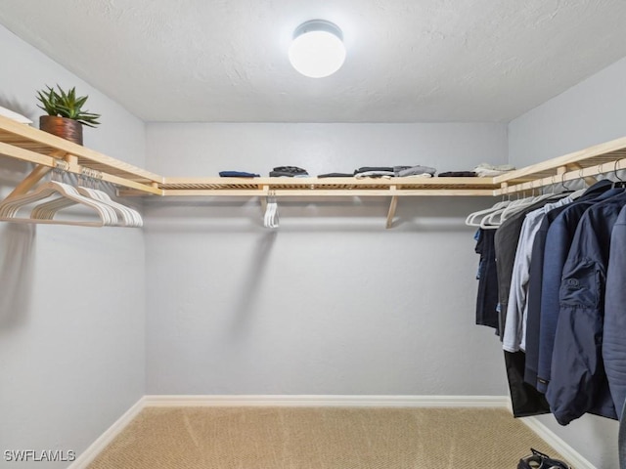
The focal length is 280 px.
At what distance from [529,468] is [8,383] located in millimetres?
2608

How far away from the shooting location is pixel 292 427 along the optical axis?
1.96 meters

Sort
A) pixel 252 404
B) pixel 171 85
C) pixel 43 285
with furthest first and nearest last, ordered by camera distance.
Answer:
pixel 252 404, pixel 171 85, pixel 43 285

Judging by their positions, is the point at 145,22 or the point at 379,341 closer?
the point at 145,22

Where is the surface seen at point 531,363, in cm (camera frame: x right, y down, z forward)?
(88, 52, 114)

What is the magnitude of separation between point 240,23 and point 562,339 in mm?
1726

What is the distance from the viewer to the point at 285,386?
87.7 inches

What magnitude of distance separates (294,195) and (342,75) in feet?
2.53

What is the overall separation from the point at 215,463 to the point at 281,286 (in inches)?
44.8

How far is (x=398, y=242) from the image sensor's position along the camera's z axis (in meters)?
2.23

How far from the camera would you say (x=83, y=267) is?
1636mm

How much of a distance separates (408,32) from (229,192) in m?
1.34

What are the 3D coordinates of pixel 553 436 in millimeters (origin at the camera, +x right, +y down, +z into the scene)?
(1532, 1289, 1811)

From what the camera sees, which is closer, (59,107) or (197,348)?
(59,107)

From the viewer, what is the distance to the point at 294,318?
7.34 feet

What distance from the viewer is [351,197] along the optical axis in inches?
86.7

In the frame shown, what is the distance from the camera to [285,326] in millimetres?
2234

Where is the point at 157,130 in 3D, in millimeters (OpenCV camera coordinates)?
(-1214, -816, 2223)

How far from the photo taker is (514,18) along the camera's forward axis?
3.77 ft

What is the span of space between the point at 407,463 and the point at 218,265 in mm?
1795

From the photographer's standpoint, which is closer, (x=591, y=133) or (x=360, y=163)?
(x=591, y=133)

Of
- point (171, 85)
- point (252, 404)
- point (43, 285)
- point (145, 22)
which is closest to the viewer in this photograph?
point (145, 22)

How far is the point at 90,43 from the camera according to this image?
1315 mm
